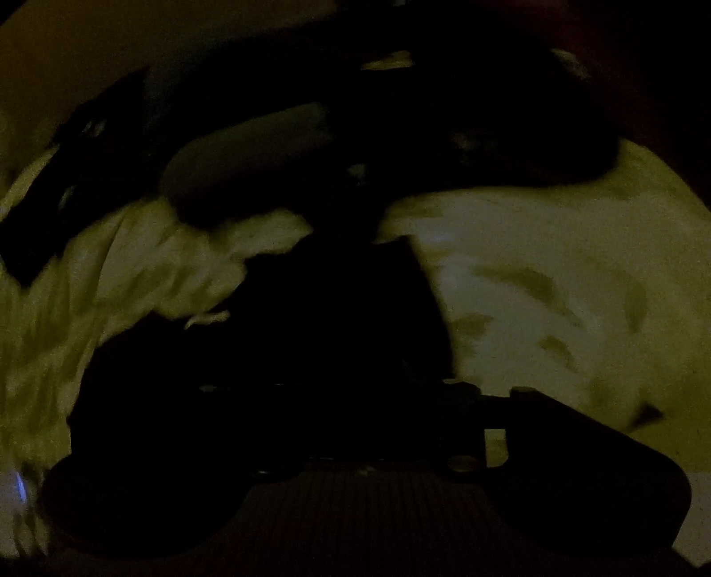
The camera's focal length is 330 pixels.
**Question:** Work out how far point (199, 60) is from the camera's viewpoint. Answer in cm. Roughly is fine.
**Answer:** The estimated depth of point (199, 60) from the camera is 35 centimeters.

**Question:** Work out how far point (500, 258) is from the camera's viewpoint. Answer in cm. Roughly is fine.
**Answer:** The estimated depth of point (500, 258) from the camera is 26 centimeters.

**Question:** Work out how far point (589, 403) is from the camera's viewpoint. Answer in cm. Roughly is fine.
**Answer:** The estimated depth of point (589, 403) from the camera is 20 centimeters.

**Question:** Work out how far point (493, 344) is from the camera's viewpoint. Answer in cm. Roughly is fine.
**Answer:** The estimated depth of point (493, 344) from the camera is 24 centimeters.

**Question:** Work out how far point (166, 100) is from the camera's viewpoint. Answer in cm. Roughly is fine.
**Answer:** The estimated depth of point (166, 100) from the camera is 39 centimeters.

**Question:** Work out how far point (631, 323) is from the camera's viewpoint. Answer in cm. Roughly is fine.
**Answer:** The estimated depth of point (631, 323) from the camera is 21 centimeters.

